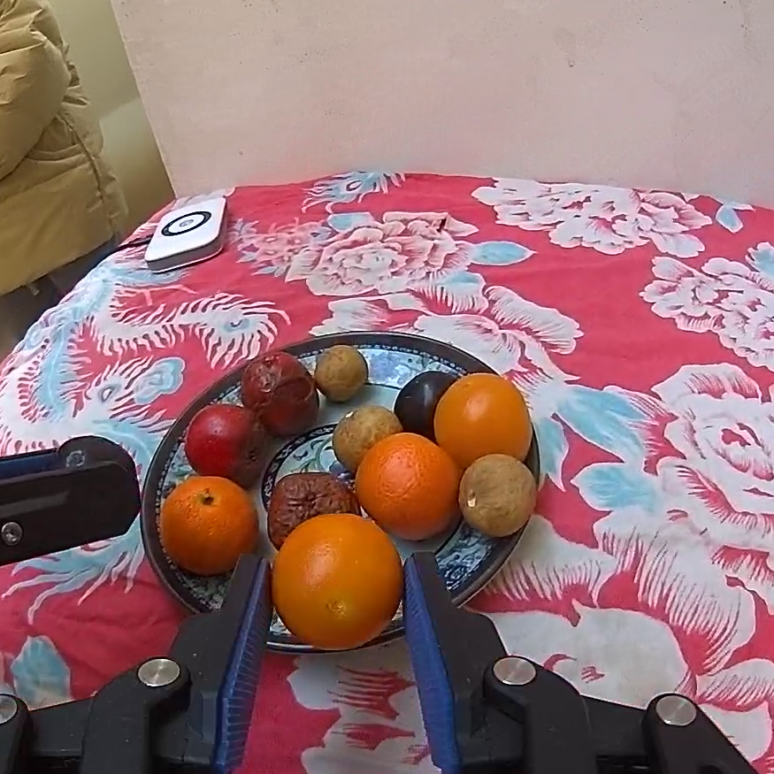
Prompt: In which direction, leftward or rightward from the camera, would a sideways sweep of the brown round fruit located at x=498, y=487 bring it into contact with the wrinkled red fruit located at x=277, y=387?
Response: leftward

Prompt: Which way do you tap the brown round fruit located at x=498, y=487, right or left in this view, to close the gap between it and the wrinkled red fruit located at x=277, y=387?
Response: left

